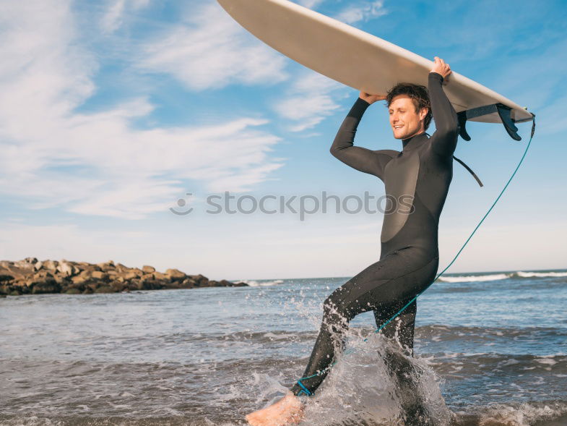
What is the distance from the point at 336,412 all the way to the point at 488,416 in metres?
1.14

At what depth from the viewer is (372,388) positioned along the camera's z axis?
3.38 meters

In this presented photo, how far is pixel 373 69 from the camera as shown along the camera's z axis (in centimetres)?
313

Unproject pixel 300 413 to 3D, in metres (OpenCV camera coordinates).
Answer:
(0.10, 1.13, 2.56)

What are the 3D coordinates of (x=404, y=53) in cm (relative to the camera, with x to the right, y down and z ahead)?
(79, -103, 288)

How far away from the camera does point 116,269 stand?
29234 millimetres

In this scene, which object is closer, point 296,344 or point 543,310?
point 296,344

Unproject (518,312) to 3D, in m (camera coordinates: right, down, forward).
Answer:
(5.17, 2.19, 9.83)

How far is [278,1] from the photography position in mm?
3060

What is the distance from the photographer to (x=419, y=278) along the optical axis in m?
2.51

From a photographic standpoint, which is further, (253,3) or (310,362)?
(253,3)

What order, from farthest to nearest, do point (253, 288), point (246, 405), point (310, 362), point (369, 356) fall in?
1. point (253, 288)
2. point (246, 405)
3. point (369, 356)
4. point (310, 362)

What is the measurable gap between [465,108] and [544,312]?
8233 millimetres

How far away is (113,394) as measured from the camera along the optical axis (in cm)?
406

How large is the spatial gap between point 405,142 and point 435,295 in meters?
15.6

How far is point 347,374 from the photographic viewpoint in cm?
314

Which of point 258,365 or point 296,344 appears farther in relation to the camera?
point 296,344

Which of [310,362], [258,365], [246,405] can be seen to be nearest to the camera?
[310,362]

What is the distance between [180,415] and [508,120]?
127 inches

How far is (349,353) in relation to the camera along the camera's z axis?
2.64 metres

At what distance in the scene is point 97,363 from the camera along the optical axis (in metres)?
5.37

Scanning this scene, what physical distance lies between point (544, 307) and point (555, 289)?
24.7 ft

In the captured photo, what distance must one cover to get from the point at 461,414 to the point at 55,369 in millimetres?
4243
